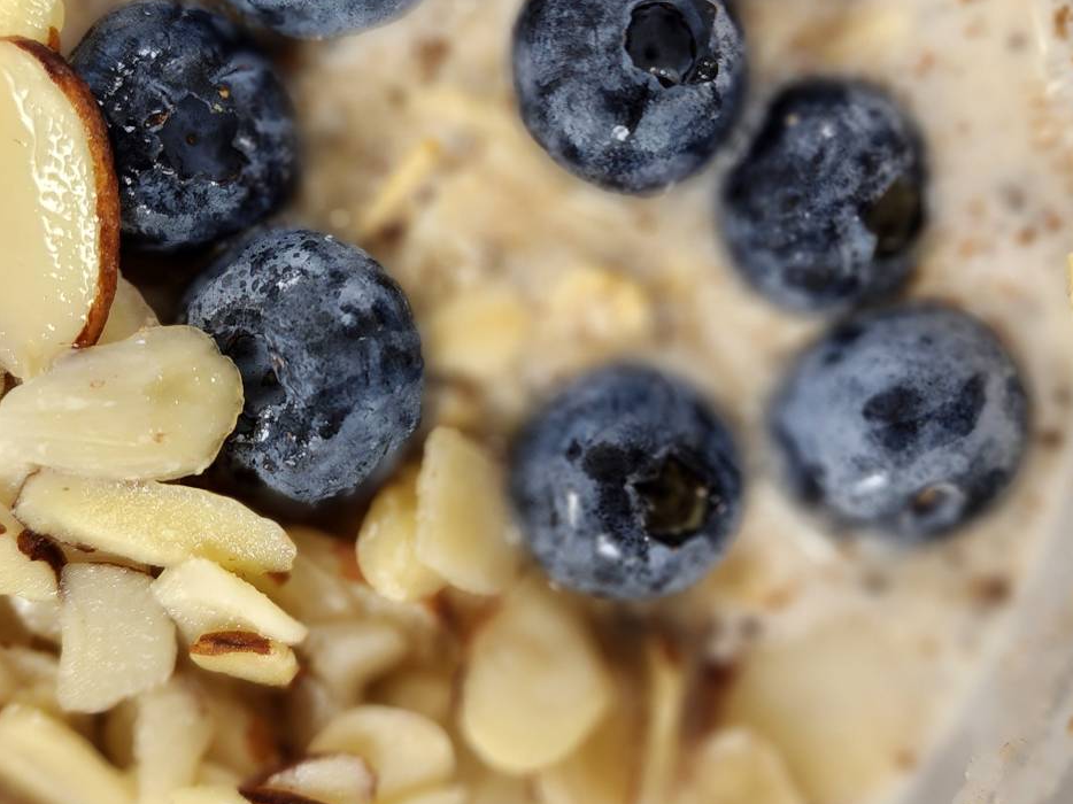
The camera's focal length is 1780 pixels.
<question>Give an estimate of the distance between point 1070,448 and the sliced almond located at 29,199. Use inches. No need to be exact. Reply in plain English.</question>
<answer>approx 3 inches</answer>
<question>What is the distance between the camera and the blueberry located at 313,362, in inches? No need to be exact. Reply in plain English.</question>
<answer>I'd estimate 4 inches.</answer>
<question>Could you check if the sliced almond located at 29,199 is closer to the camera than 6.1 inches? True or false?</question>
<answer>true</answer>
